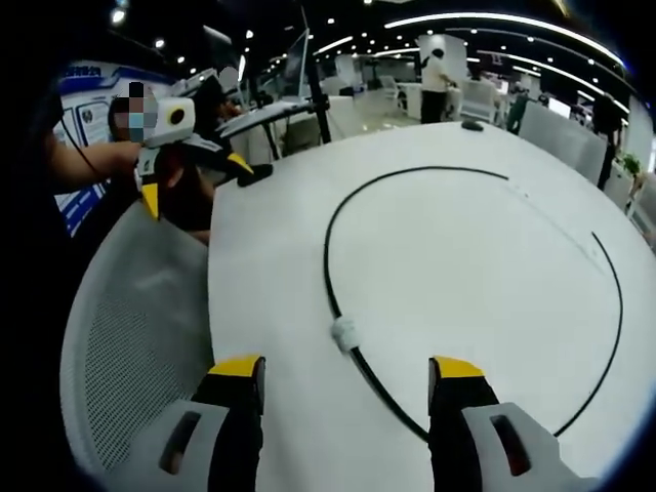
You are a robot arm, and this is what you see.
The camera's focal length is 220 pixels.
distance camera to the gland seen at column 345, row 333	18.8 cm.
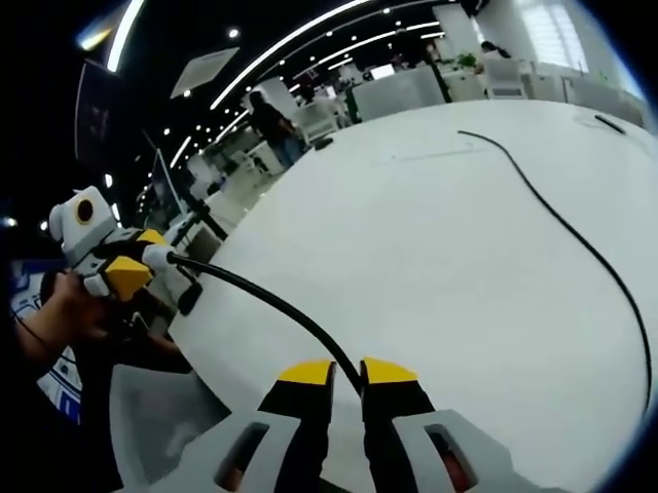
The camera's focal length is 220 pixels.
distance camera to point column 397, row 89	82.6 cm.
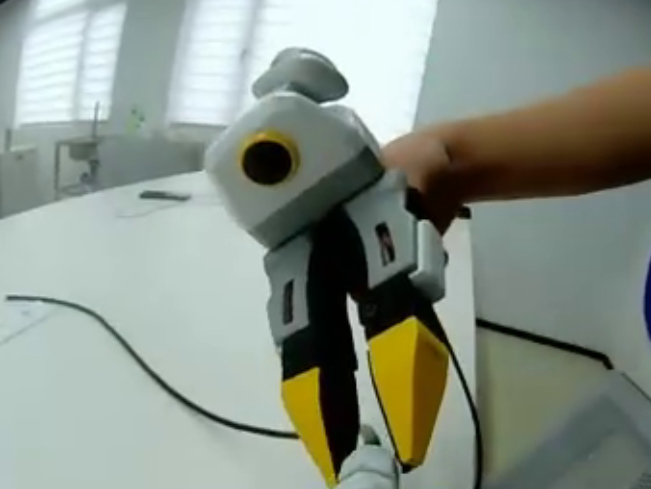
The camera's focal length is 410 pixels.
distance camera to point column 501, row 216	219.1 cm.
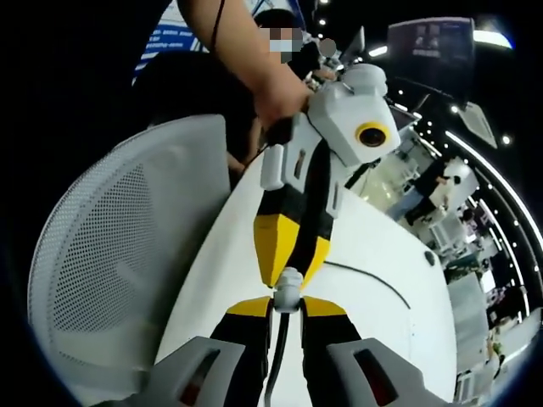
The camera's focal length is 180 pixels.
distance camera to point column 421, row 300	44.1 cm.
